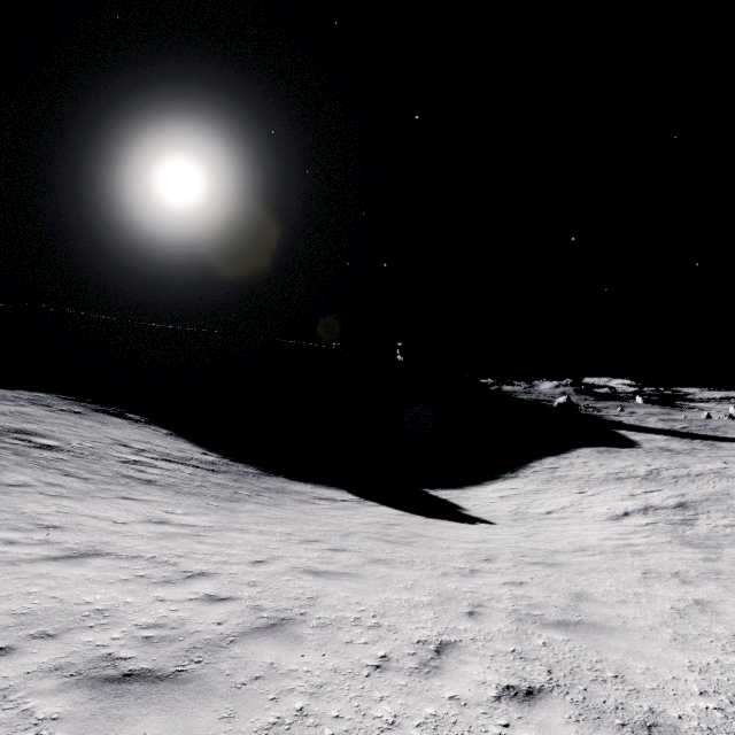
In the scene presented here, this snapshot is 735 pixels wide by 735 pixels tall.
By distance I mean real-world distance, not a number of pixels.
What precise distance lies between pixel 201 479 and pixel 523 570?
14.2m

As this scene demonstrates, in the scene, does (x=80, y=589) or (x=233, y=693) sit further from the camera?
(x=80, y=589)

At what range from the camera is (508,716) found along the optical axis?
349cm

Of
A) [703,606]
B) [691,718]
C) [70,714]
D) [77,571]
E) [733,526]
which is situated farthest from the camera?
[733,526]

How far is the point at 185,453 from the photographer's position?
22703 millimetres

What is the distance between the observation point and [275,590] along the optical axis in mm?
5957

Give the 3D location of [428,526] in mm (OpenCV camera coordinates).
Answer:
(2385, 6174, 14266)

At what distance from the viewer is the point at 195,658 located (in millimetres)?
3914

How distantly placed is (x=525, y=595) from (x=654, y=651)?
2159mm

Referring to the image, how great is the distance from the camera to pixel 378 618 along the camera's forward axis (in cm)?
540

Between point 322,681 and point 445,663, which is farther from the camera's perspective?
point 445,663

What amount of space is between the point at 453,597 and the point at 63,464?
15.1 m

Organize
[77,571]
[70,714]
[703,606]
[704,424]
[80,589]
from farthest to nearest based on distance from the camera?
[704,424]
[703,606]
[77,571]
[80,589]
[70,714]

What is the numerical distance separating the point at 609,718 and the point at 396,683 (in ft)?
6.80

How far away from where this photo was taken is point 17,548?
641 centimetres

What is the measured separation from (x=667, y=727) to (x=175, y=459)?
70.5ft

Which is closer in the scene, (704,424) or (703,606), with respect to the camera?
(703,606)

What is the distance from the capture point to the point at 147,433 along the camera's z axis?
82.5 ft

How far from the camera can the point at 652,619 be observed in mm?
6117

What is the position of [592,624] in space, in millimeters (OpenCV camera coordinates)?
(3561, 4071, 5828)

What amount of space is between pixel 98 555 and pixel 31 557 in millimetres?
915

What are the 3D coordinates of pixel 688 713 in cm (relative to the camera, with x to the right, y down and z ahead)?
(329, 355, 377)

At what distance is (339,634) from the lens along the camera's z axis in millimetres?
4820
